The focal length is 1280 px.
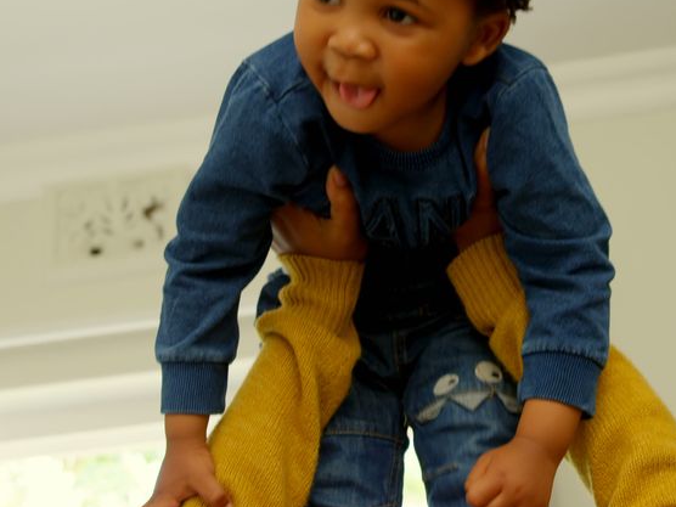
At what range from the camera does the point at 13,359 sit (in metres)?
2.82

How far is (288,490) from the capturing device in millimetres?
1112

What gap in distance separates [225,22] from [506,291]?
1.47 metres

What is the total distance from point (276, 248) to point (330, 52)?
29 cm

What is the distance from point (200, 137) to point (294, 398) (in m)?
1.75

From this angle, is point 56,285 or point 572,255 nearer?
point 572,255

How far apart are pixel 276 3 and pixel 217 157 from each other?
4.49ft

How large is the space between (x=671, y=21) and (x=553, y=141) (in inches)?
61.0

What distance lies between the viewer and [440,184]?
1.13 meters

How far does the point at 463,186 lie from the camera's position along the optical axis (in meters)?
1.13

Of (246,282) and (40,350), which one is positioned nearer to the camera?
(246,282)

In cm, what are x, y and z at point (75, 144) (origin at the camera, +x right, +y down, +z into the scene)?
(-57, -24, 289)

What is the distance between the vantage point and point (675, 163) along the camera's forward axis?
2.60m

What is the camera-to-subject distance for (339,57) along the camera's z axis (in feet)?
3.35

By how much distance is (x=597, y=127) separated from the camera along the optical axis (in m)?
2.66

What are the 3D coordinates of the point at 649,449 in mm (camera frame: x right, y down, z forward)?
(257, 162, 1041)

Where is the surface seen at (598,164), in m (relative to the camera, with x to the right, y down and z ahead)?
(0.54, -0.18, 2.63)

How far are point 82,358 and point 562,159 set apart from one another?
1856 millimetres

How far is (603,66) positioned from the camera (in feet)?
8.66

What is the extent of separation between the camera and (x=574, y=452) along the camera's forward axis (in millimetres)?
1148

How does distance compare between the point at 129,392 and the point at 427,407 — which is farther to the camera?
the point at 129,392
